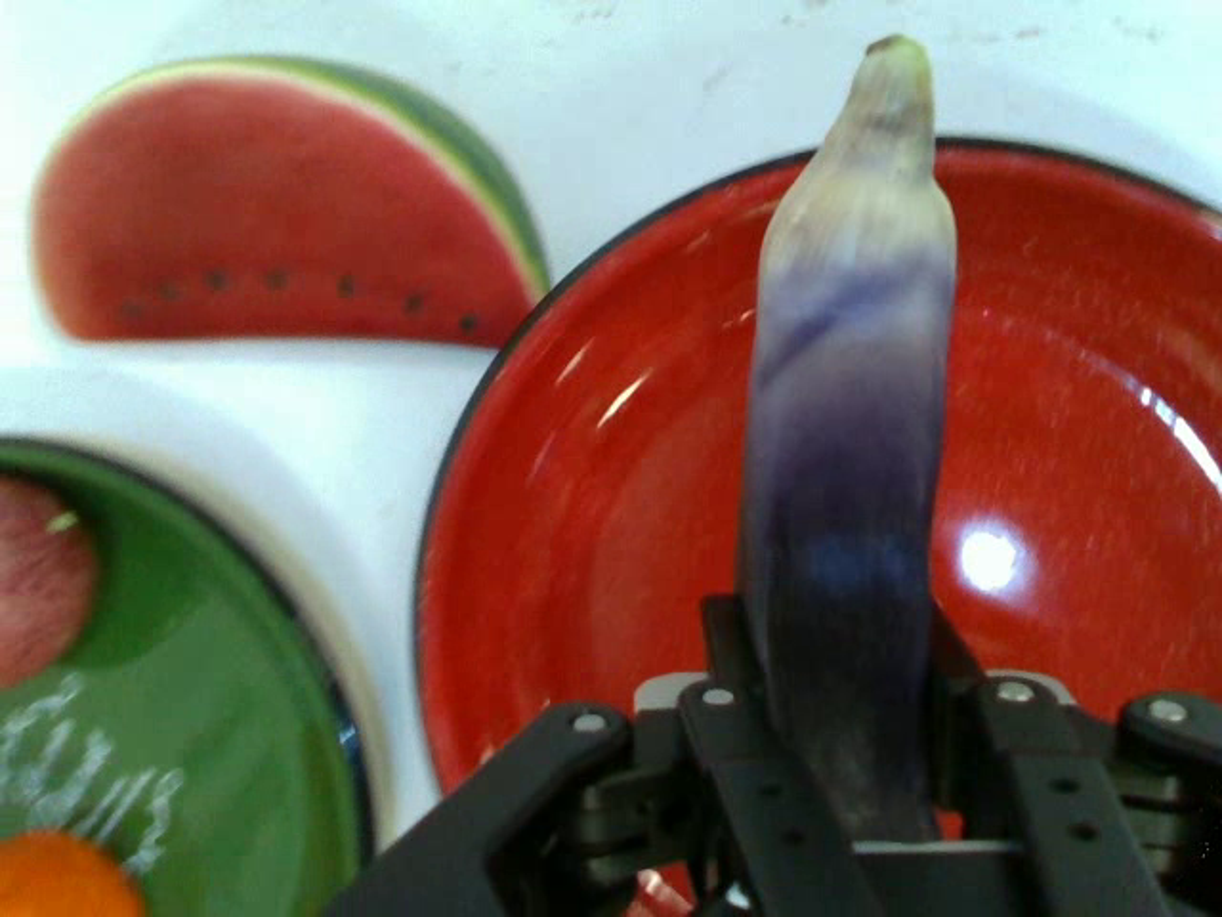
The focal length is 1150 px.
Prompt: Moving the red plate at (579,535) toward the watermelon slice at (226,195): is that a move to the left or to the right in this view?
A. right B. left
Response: B. left

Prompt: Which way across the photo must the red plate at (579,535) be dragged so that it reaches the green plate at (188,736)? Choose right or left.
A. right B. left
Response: B. left

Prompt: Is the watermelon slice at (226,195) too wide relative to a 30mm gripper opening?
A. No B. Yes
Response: B. Yes

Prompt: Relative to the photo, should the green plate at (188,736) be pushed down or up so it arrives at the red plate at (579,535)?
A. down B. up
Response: B. up

